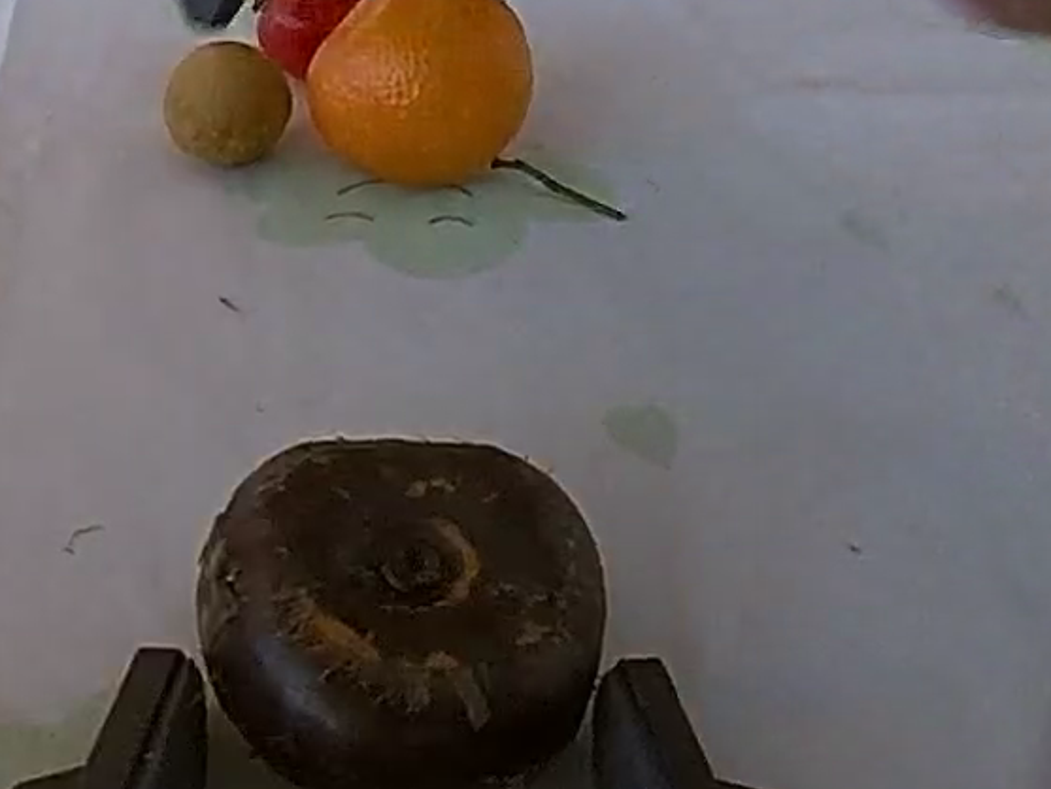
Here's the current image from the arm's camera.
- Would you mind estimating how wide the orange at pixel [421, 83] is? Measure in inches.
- Just about 1.6 in.
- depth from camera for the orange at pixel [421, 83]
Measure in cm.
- About 19.1 cm from the camera.
